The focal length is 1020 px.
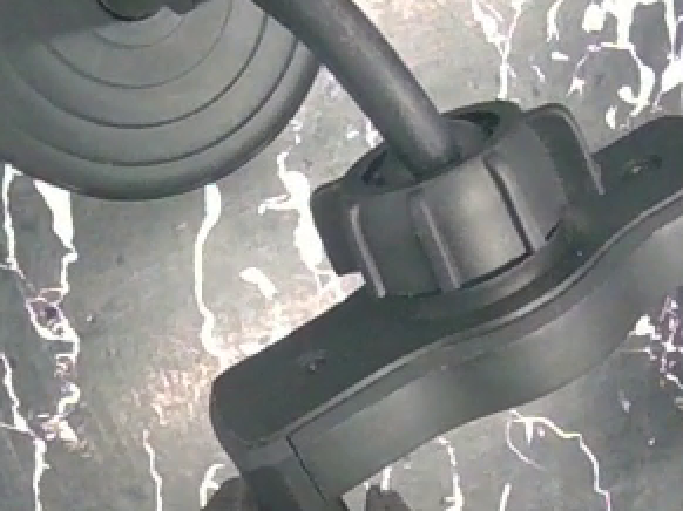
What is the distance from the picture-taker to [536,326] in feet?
0.380

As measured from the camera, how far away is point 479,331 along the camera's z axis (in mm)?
116

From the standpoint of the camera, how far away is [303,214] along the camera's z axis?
30.9 centimetres

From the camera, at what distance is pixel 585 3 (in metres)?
0.321

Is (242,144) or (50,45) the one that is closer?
(50,45)

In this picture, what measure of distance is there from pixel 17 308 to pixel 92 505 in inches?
2.60

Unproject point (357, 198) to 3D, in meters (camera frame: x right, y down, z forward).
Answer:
(0.002, -0.006, 0.120)

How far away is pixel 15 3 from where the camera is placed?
0.266 m

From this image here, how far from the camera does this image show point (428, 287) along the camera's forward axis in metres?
0.119

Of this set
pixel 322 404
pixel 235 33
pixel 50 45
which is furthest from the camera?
pixel 235 33

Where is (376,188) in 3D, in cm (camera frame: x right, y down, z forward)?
(0.4, -0.7, 11.9)

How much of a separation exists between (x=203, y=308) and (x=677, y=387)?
0.560ft

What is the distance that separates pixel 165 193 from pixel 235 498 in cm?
17.6

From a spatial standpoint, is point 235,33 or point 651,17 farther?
point 651,17

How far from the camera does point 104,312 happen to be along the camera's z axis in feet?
0.979

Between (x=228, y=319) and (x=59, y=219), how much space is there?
5.7cm

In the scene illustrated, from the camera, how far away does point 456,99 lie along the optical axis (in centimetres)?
31.6

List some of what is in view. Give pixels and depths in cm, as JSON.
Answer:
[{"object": "phone stand", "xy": [479, 305], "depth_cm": 11.8}]
